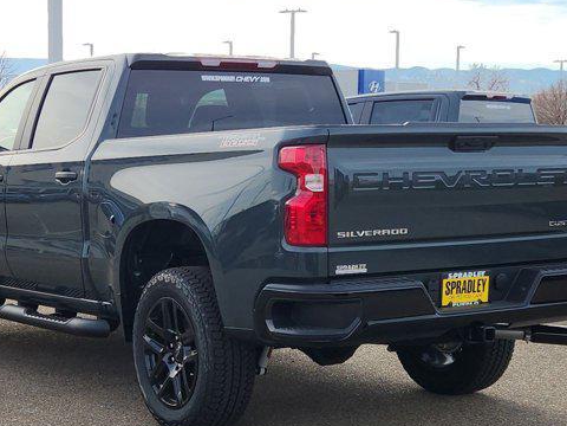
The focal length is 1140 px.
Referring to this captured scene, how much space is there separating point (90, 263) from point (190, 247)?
606 mm

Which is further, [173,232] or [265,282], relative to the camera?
[173,232]

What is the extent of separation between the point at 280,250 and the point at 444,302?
2.83 ft

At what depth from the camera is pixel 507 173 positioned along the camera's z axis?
5.64 m

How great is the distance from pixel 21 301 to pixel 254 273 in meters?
2.65

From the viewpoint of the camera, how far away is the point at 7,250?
23.8 feet

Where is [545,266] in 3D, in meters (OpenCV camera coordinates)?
(1.32, 0.27, 5.79)

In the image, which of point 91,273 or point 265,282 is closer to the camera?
point 265,282

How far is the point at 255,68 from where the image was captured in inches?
278

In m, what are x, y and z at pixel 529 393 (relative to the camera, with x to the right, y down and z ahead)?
(1.48, 1.08, 6.87)

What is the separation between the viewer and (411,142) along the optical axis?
17.4 feet

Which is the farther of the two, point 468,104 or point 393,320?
point 468,104

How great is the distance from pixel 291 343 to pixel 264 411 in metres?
1.31

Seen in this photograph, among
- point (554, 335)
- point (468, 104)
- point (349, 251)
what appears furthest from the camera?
point (468, 104)

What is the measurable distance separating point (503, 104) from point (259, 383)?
6423 millimetres

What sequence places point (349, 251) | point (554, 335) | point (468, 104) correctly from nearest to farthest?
1. point (349, 251)
2. point (554, 335)
3. point (468, 104)

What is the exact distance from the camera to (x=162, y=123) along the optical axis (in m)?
6.68

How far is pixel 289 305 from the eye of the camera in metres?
5.19

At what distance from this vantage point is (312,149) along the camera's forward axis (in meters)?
5.08

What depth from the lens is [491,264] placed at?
5596 millimetres

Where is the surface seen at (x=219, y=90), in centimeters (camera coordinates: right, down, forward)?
(-39, -74, 692)

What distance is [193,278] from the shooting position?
5665mm

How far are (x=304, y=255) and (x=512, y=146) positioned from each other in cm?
134
